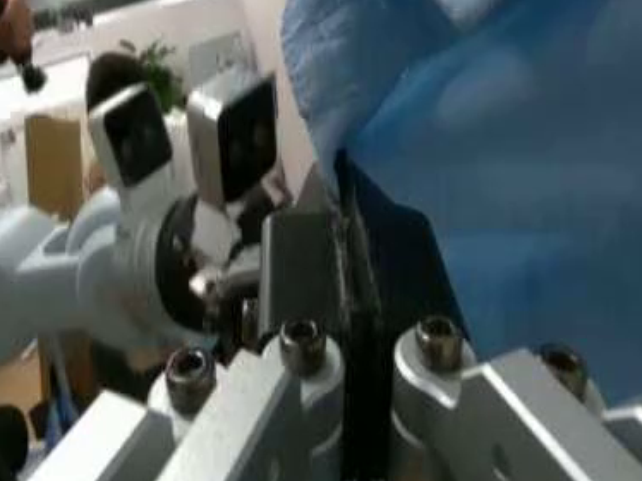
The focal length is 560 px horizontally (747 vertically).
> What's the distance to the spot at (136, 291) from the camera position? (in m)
0.327 m
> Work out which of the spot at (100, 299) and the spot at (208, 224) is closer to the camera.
the spot at (208, 224)
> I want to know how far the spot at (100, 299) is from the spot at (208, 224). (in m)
0.114 m
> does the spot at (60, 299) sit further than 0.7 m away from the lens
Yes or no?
no
